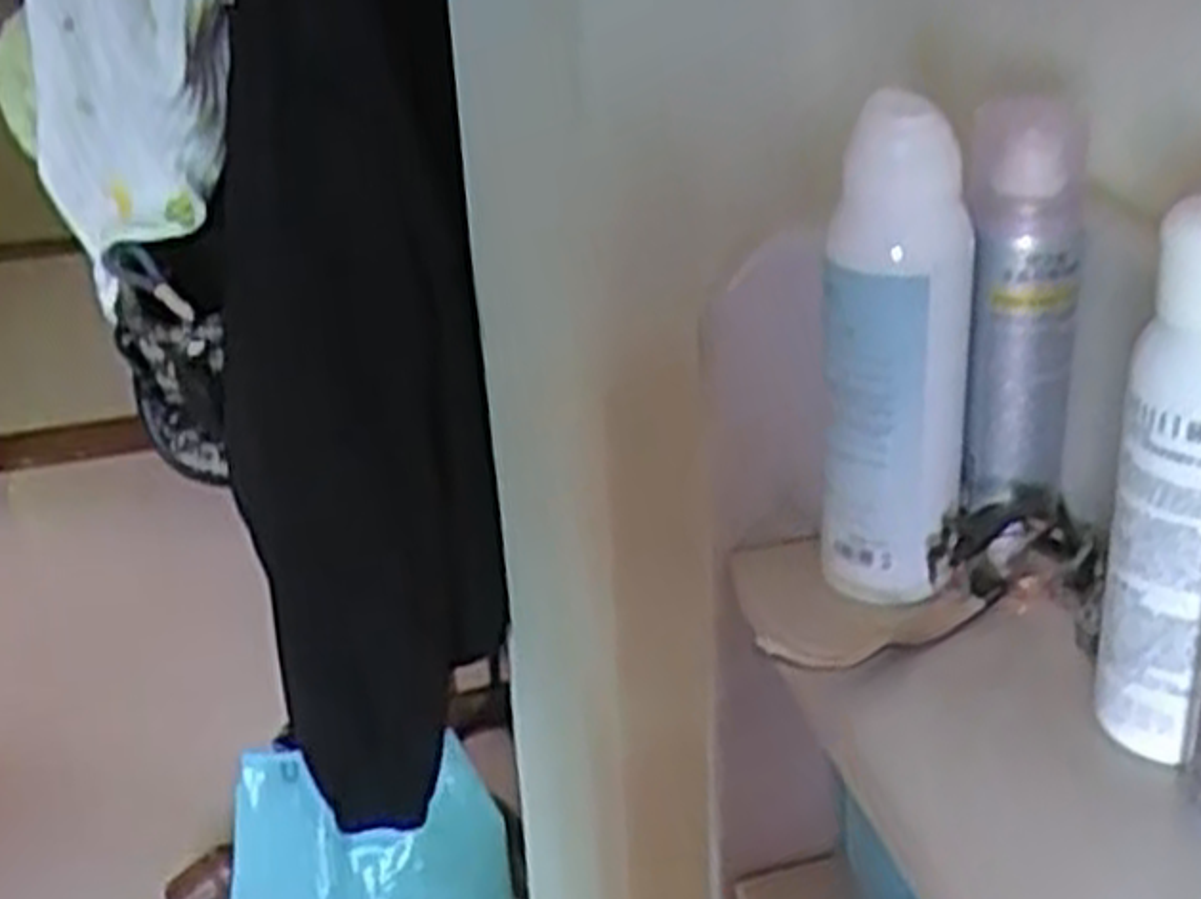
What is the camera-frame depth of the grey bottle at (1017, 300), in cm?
46.6
